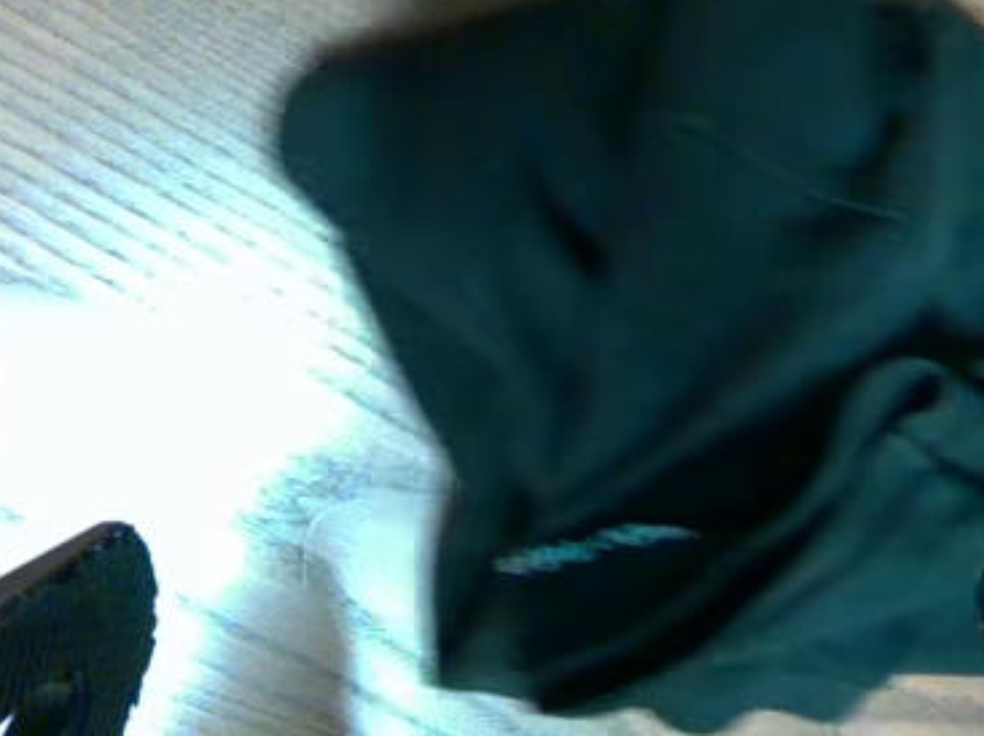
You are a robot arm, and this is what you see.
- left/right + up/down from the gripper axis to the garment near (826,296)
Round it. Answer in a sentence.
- The alignment correction needed for the garment near (826,296) in the gripper's frame is 3 inches right and 2 inches down.
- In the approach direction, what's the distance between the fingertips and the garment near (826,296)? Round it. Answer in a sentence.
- The garment near (826,296) lies ahead of the gripper tips, along the gripper axis, by 6 inches.
